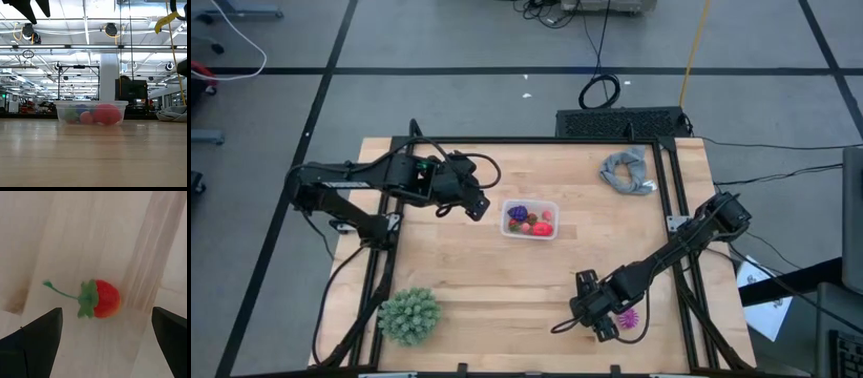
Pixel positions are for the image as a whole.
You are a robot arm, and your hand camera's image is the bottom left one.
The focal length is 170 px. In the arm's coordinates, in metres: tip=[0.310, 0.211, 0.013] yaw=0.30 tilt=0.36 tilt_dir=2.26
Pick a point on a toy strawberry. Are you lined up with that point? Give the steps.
Toy strawberry: pixel (100, 299)
Going straight down, the gripper lands at: (106, 314)
Offset right in the image ≈ -0.004 m
Offset up in the image ≈ 0.010 m
Image right, in the arm's axes = (cos(yaw), sin(yaw)) = (cos(0.30), sin(0.30)) = (0.955, 0.296)
Image up, in the arm's axes = (-sin(yaw), cos(yaw)) = (-0.296, 0.955)
Move = offset right × image right + offset up × image up = -0.004 × (0.955, 0.296) + 0.010 × (-0.296, 0.955) = (-0.007, 0.008) m
Goal = tip + move = (0.310, 0.211) + (-0.007, 0.008) = (0.303, 0.219) m
Distance to move = √((-0.007)² + 0.008²) = 0.011 m
Lined up (within 0.02 m)? 0.011 < 0.02, so yes
